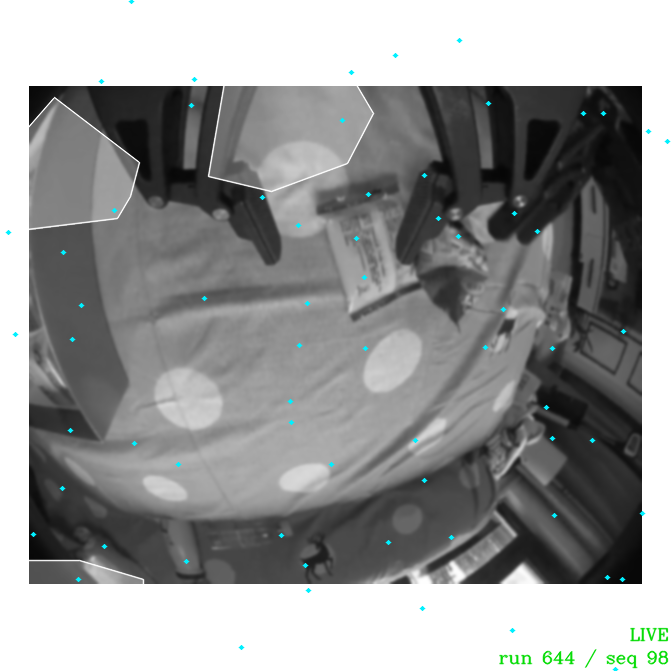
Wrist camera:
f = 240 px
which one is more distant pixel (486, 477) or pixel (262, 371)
Pixel (486, 477).

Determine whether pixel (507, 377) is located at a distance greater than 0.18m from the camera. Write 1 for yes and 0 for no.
1

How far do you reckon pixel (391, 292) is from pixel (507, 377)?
Approximately 0.330m.

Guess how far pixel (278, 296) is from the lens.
Approximately 0.170m.

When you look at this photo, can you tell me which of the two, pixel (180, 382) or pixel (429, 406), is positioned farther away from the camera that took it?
Pixel (429, 406).

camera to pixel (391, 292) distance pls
Approximately 0.198m.

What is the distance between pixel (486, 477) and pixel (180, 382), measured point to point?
Approximately 0.657m.

